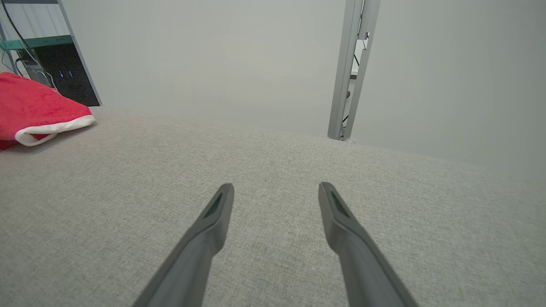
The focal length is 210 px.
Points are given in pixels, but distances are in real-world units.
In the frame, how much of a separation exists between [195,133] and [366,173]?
258 millimetres

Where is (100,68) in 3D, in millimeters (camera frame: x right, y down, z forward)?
(-701, -416, 825)

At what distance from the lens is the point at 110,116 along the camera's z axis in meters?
0.419

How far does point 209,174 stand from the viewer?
0.752 ft

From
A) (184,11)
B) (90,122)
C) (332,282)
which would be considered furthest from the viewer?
(184,11)

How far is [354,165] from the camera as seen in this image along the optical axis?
25.7 centimetres

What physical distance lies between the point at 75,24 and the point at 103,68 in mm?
175

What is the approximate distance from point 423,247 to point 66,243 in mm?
272

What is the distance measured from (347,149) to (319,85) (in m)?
0.330

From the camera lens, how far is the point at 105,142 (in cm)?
29.7

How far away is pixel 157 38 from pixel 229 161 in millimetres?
669

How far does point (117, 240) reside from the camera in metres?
0.157

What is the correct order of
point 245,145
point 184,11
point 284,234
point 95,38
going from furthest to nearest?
point 95,38 > point 184,11 > point 245,145 > point 284,234

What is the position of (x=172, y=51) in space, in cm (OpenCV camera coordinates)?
(-32.7, -38.6, 67.1)

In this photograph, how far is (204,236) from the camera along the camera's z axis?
0.075 m

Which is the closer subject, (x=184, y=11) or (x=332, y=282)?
(x=332, y=282)

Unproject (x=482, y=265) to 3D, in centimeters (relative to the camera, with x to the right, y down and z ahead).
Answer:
(15.0, 6.8, 14.4)

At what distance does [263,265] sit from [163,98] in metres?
0.841

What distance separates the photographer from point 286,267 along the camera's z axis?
0.140m

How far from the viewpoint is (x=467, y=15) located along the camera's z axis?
396 millimetres

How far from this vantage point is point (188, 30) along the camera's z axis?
0.615 m

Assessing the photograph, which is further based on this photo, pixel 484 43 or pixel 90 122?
pixel 484 43
